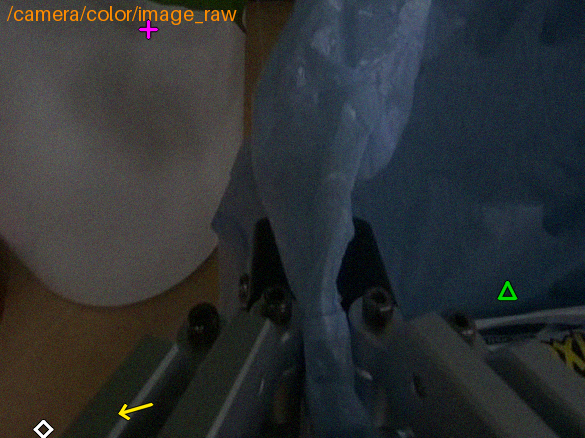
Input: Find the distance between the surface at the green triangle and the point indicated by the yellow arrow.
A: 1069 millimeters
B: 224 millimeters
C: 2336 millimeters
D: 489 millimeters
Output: B
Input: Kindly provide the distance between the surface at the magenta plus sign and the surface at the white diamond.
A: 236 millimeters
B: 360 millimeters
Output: B
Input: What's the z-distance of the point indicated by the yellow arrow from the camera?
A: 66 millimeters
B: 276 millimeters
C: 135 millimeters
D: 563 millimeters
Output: A
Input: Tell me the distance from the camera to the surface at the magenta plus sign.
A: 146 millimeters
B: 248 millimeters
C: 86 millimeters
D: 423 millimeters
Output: B
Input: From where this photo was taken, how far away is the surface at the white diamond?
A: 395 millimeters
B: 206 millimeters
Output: A
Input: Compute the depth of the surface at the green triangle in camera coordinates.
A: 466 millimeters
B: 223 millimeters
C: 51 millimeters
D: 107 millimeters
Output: B
